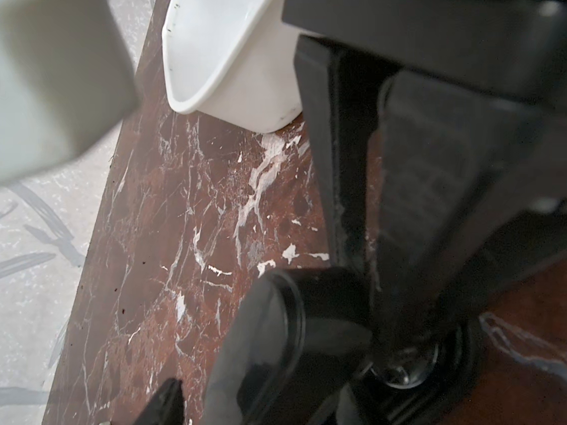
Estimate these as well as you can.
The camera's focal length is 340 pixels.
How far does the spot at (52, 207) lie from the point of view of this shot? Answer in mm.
548 mm
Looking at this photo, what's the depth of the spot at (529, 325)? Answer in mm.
106 mm
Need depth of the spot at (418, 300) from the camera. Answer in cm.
7.4 cm
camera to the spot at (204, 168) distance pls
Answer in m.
0.294 m
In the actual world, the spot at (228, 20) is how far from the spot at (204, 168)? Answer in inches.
4.6 in
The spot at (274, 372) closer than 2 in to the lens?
nope
